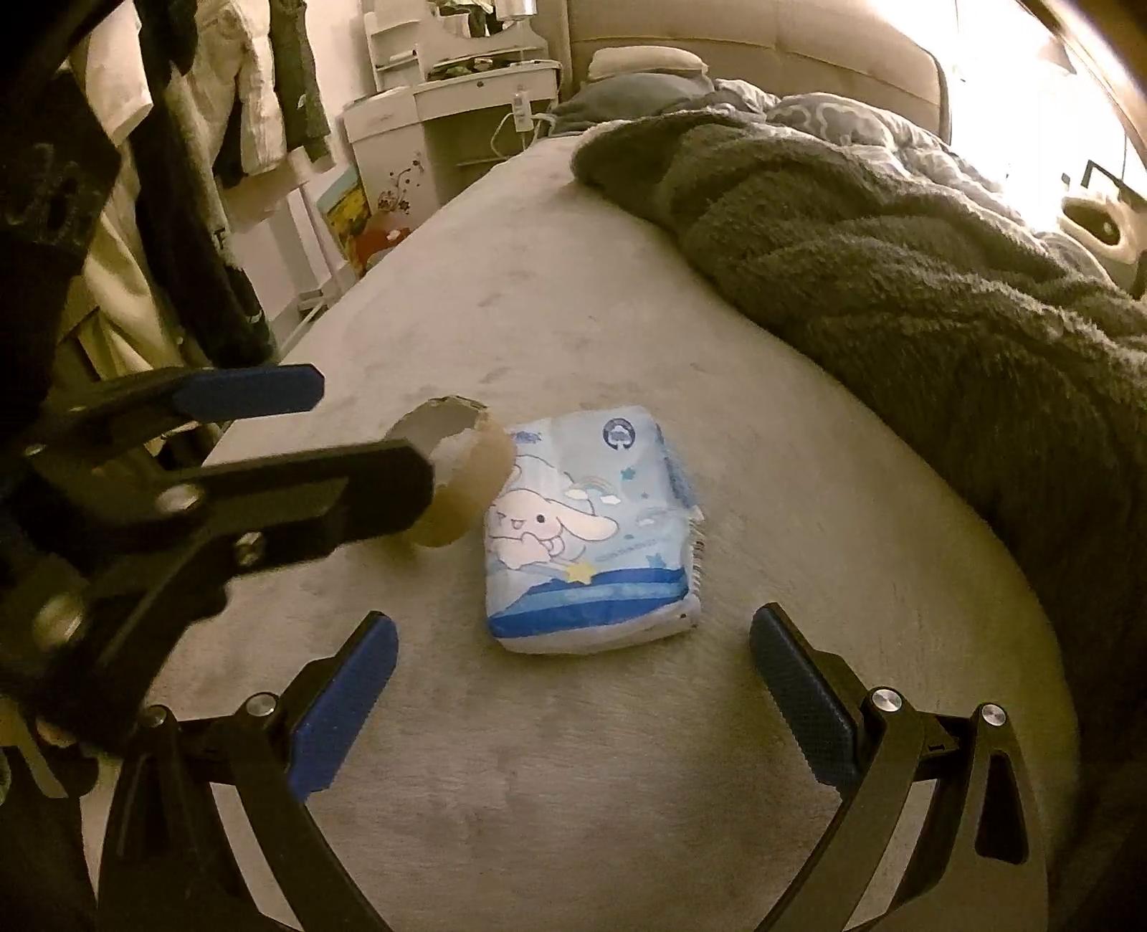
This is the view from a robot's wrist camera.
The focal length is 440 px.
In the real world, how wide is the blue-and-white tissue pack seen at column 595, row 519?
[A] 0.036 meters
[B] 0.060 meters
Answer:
B
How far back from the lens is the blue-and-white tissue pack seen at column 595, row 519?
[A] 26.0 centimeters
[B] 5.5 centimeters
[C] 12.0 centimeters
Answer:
C
